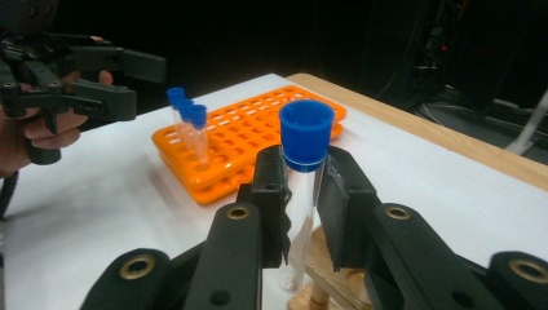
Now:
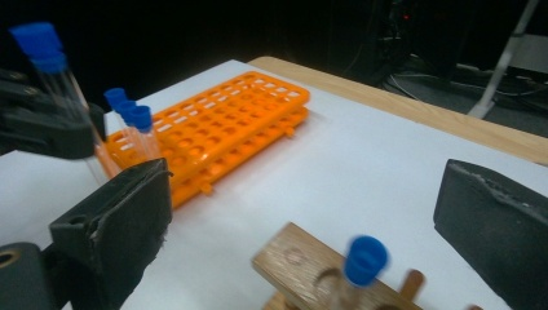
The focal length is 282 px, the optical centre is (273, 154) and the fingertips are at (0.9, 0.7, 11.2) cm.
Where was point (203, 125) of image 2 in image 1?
[243, 130]
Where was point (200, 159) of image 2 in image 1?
[239, 160]
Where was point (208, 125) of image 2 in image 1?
[248, 131]
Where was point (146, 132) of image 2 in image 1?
[199, 129]
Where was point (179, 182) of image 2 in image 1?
[217, 179]
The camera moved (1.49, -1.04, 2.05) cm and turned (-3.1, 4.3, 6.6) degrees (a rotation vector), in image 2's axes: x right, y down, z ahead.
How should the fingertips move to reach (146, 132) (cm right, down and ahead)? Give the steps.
Match in image 1: (199, 129)
Lens distortion: small
Without the rotation = (199, 129) rotated by (3.1, -4.3, -6.6) degrees = (172, 123)
Disparity in x = 172 - 146 = 26 px
Pixels from centre = 172 - 273 = -101 px
Depth = (focal length × move right - pixels from centre × move ahead) / disparity = (282 × 1.49 - (-101) × 2.05) / 26 = (420.18 - (-207.05)) / 26 = 627.23 / 26 = 24.1 cm
Right of the camera = (x - centre x) × depth / focal length = (146 - 273) × 24.1 / 282 = -10.9 cm
Down from the camera = (y - centre y) × depth / focal length = (132 - 154) × 24.1 / 282 = -1.9 cm
Offset = (right, down, depth) - fingertips = (-10.9, -1.9, 24.1) - (0.9, 0.7, 11.2) = (-11.8, -2.6, 12.9) cm
Would closing now pinch that exact spot? no
